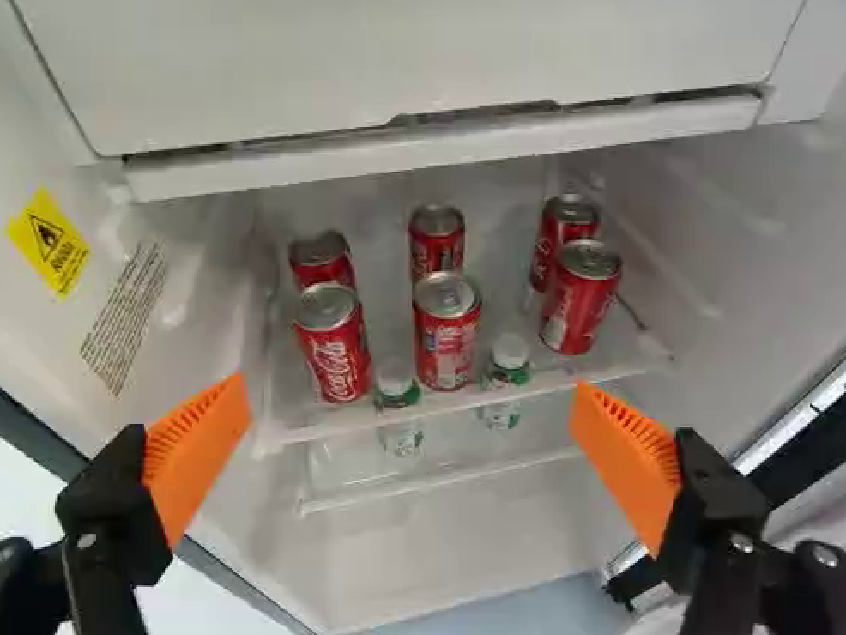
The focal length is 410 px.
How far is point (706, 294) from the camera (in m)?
0.34
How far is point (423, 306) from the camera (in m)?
0.32
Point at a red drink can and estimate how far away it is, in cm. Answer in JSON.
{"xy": [438, 229], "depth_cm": 40.0}
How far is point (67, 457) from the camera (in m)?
0.17
